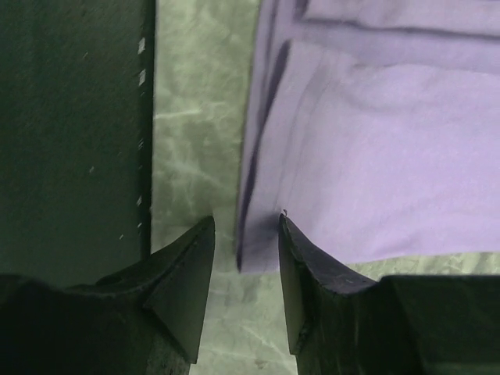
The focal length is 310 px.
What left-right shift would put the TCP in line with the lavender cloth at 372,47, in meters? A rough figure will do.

0.05 m to the right to line up with the lavender cloth at 372,47.

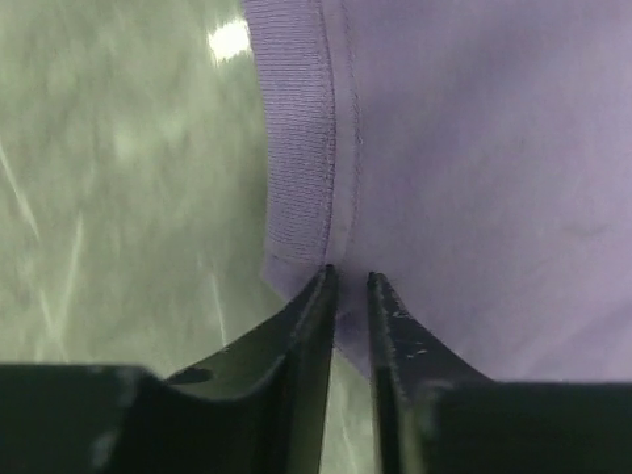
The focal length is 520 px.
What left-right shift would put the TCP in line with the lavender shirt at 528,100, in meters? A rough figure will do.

0.05 m to the right to line up with the lavender shirt at 528,100.

